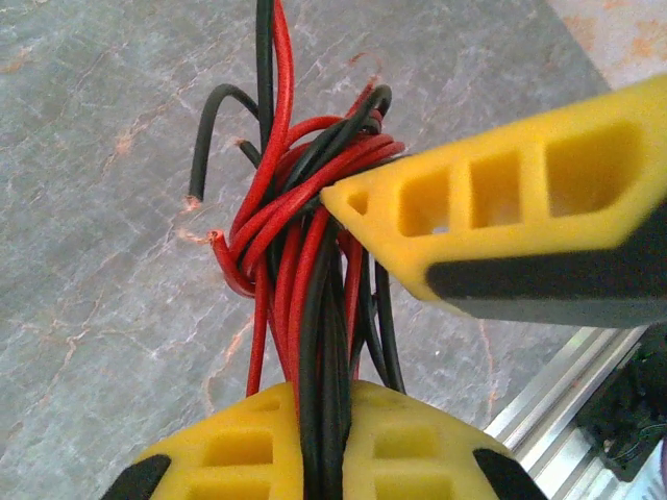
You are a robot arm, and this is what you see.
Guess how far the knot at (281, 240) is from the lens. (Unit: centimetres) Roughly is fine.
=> 10 centimetres
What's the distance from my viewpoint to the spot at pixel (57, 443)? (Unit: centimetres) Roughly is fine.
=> 26 centimetres
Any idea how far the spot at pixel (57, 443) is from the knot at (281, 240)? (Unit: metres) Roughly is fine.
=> 0.26 metres
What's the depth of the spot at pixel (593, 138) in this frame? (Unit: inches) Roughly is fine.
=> 2 inches
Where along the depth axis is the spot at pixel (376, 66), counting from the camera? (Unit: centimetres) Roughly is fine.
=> 42 centimetres
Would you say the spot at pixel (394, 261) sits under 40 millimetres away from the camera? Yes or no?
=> No
